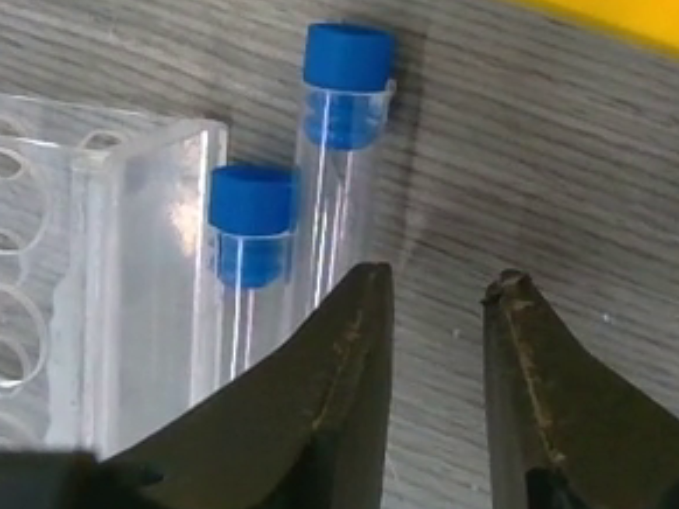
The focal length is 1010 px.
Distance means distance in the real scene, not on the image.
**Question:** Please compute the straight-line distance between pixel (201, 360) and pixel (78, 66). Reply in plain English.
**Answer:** distance from pixel (201, 360) to pixel (78, 66) is roughly 5.2 cm

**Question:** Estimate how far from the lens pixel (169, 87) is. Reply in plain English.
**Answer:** The camera is separated from pixel (169, 87) by 16.4 cm.

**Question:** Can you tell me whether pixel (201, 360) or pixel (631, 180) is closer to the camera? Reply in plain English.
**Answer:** Comparing how far pixel (201, 360) and pixel (631, 180) are from the camera, the nearer is pixel (631, 180).

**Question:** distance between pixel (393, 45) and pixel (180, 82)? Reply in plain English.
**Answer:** Straight-line distance, pixel (393, 45) to pixel (180, 82): 3.6 cm.

